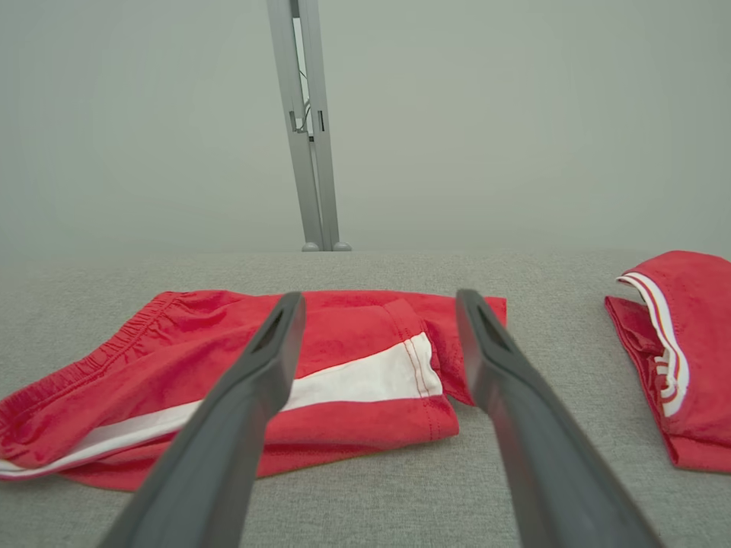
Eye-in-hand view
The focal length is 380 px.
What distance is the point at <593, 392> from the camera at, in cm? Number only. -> 27.3
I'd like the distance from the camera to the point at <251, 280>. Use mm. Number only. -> 427
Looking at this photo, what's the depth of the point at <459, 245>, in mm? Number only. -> 780
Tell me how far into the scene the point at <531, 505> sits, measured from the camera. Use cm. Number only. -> 6.3
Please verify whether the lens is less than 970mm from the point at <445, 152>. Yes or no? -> yes
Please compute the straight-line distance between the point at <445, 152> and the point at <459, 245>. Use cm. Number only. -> 19.2
